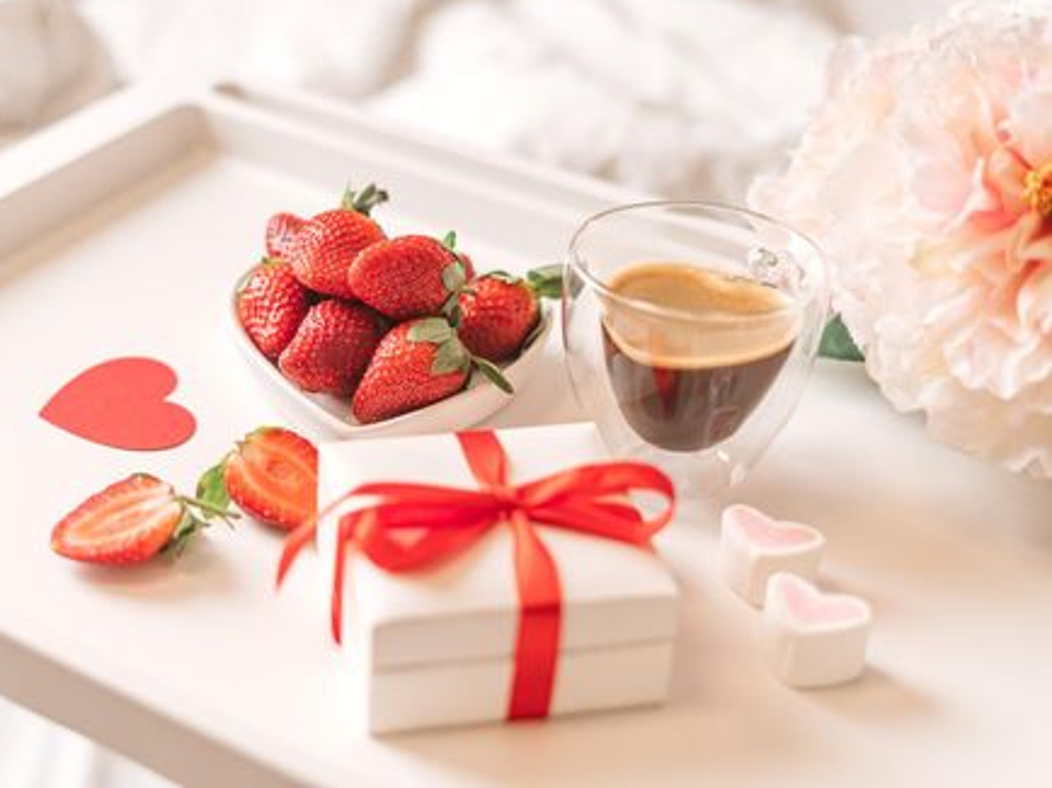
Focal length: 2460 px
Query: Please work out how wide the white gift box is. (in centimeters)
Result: 9.7 centimeters
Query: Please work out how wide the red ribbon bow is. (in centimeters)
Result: 10.5 centimeters
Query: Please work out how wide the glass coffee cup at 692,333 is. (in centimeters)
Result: 8.9 centimeters
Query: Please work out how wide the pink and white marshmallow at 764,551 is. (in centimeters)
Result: 3.0 centimeters
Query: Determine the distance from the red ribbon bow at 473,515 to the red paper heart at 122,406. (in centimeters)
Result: 15.9 centimeters
